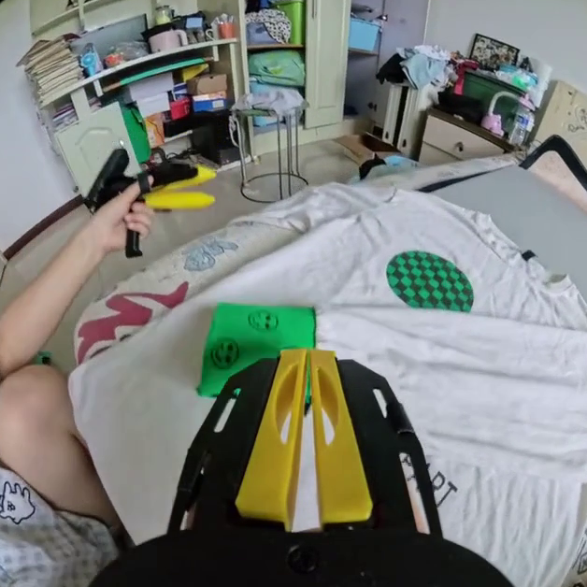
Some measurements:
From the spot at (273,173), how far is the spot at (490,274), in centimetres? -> 166.2 cm.
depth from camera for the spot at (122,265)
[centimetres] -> 121.8 cm.
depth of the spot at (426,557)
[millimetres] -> 30 mm.
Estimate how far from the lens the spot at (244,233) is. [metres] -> 0.418 m.
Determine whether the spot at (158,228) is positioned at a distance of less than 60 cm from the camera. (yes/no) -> No.
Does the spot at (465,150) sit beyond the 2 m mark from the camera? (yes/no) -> No.
